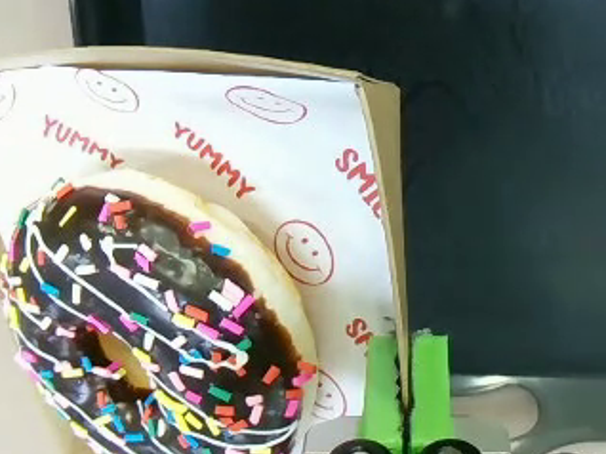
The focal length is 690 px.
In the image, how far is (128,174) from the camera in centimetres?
14.7

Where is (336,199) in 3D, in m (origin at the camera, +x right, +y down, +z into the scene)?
(0.007, -0.006, 0.139)

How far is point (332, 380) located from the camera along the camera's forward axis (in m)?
0.162

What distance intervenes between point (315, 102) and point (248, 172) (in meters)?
0.022

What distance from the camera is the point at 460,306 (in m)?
0.295

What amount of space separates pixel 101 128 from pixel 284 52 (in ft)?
0.420

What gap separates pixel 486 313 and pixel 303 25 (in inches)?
5.72

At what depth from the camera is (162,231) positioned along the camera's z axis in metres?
0.144

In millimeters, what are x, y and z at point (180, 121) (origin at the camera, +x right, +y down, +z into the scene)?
(-26, -22, 141)

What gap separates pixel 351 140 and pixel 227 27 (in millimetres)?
148

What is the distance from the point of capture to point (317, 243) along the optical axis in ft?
0.478

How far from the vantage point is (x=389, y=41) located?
25.0cm

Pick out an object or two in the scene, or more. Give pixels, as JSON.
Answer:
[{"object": "dark sprinkled donut", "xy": [147, 319]}, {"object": "box", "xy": [385, 172]}]

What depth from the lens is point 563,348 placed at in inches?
11.56

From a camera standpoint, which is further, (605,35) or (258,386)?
(605,35)

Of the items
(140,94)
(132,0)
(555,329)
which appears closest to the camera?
(140,94)

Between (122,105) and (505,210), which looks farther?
(505,210)

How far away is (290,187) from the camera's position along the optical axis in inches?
5.56
